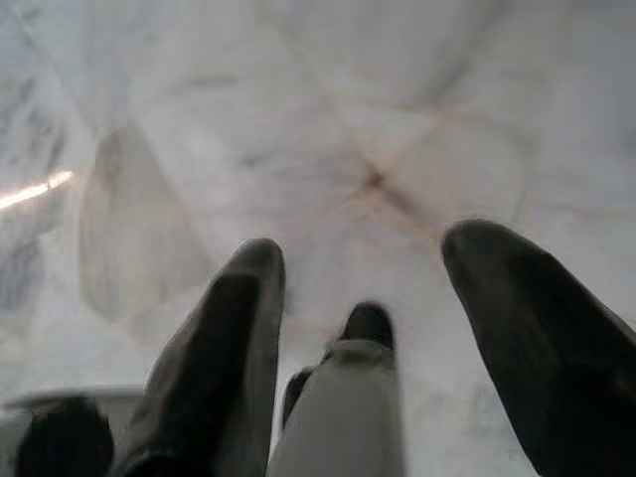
<question>Looking at this photo, what's the depth of the spot at column 198, row 128 in inches?</question>
<answer>around 30.5 inches</answer>
<question>the spot at column 340, row 286 or the spot at column 72, row 60 nearer to camera</question>
<answer>the spot at column 340, row 286</answer>
<question>How far away does the spot at column 107, row 246 sit from the point where this was shot in inches?</question>
<answer>around 28.9 inches</answer>
<question>Tell which is farther away: the spot at column 599, row 310 or the spot at column 252, row 183.</question>
<answer>the spot at column 252, row 183</answer>
<question>The spot at column 409, row 328 — depth in inches?</question>
<answer>around 24.8 inches</answer>
<question>Could you work out the distance between the spot at column 409, row 328 and the spot at column 340, row 286 in inches?</question>
<answer>around 5.0 inches</answer>
